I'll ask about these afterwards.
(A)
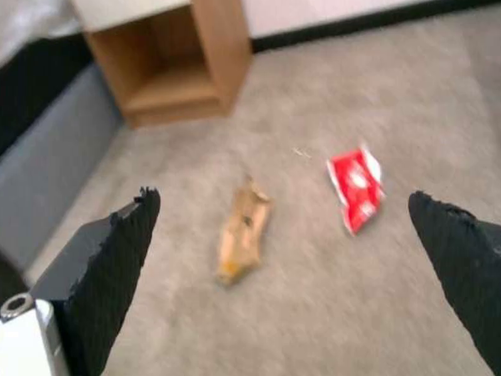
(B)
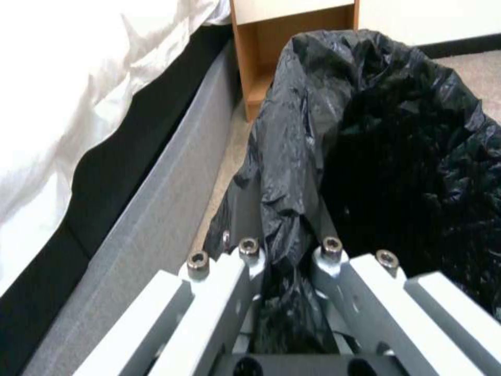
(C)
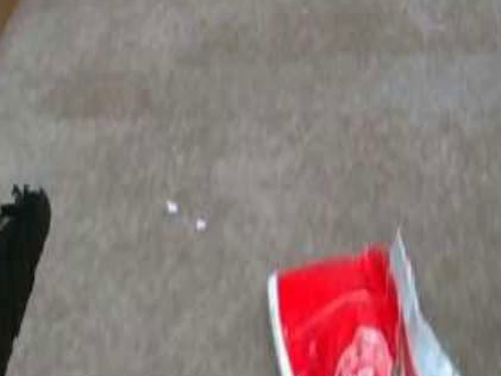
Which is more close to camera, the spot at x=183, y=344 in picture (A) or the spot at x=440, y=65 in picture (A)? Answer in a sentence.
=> Of the spot at x=440, y=65 in picture (A) and the spot at x=183, y=344 in picture (A), the one nearer the lens is the spot at x=183, y=344 in picture (A).
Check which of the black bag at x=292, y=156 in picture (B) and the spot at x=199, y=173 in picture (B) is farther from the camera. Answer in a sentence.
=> Of the black bag at x=292, y=156 in picture (B) and the spot at x=199, y=173 in picture (B), the camera is farther from the spot at x=199, y=173 in picture (B).
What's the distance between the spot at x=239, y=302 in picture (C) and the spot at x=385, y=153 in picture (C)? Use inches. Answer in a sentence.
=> The distance from the spot at x=239, y=302 in picture (C) to the spot at x=385, y=153 in picture (C) is 5.3 in.
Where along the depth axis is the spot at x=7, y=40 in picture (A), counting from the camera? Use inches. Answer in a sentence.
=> Seen from the camera, the spot at x=7, y=40 in picture (A) lies at a depth of 31.1 in.
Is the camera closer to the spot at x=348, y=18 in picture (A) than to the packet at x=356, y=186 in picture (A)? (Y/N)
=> N
